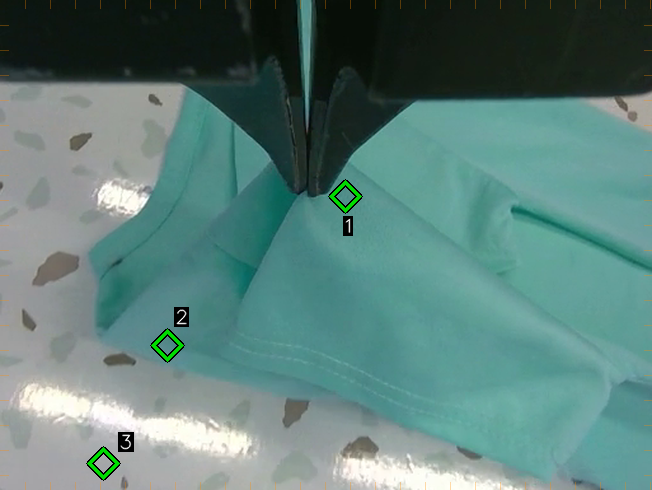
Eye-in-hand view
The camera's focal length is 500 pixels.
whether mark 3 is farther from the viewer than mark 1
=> yes
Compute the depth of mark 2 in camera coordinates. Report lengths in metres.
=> 0.226 metres
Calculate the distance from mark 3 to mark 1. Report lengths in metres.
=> 0.166 metres
